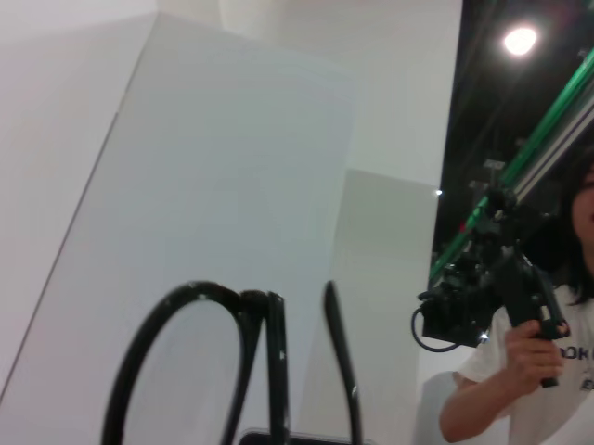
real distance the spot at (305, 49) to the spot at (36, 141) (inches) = 63
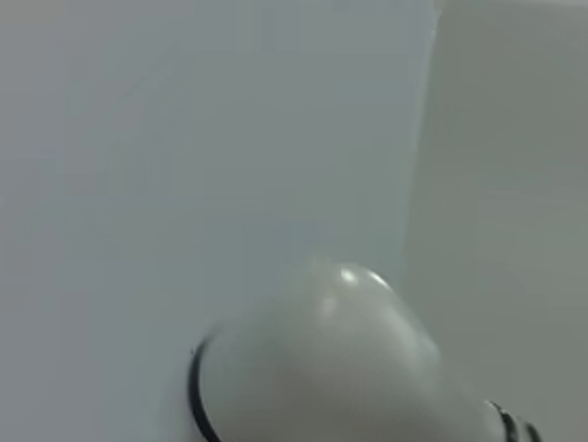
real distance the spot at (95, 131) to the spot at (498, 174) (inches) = 43
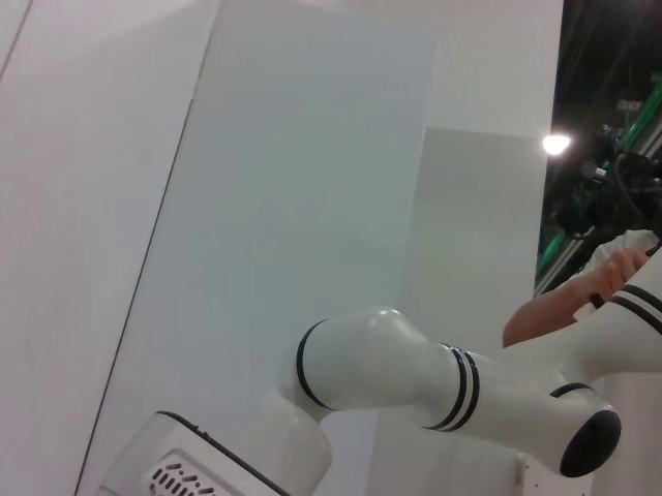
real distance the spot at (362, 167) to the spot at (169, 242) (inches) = 13
